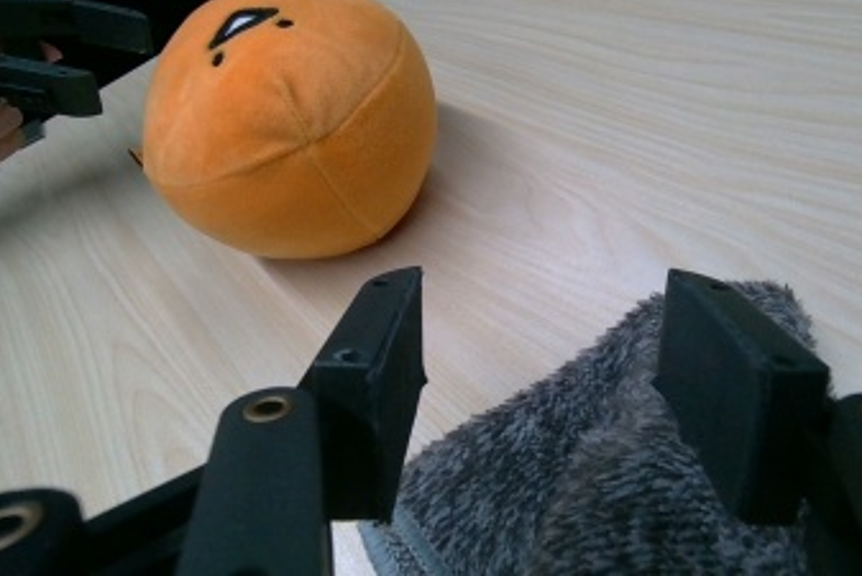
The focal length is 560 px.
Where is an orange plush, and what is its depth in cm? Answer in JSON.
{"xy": [290, 126], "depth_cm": 19.0}
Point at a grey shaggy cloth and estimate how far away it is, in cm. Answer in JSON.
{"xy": [615, 520], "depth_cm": 10.5}
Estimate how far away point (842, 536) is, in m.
0.060
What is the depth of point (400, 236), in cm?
25.9
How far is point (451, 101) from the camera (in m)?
0.326
